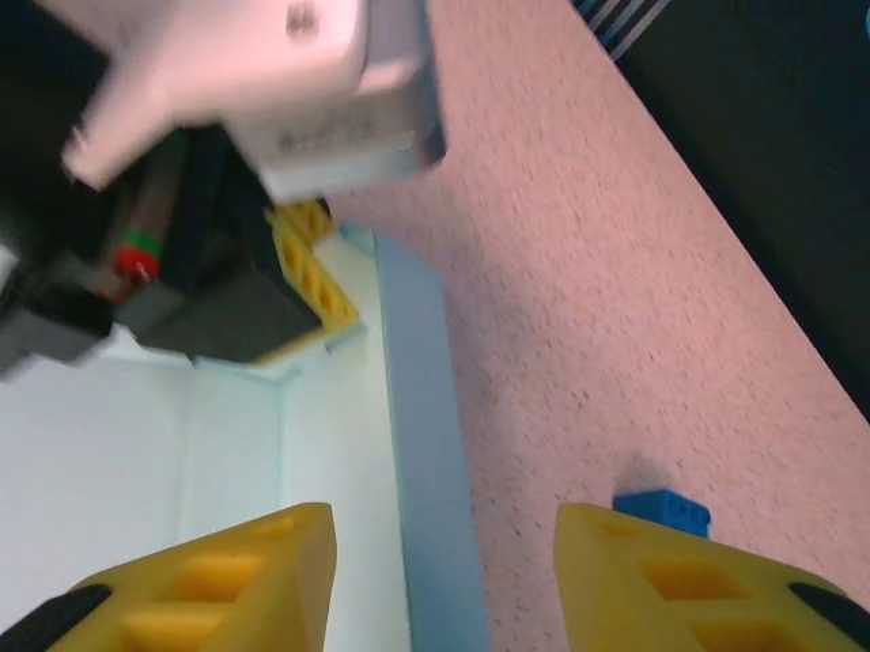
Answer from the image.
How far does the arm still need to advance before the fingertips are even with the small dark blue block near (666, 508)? 5.2 in.
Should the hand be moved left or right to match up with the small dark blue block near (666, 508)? Right.
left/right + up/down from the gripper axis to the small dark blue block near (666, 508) Right: 4.5 in; down: 4.9 in.
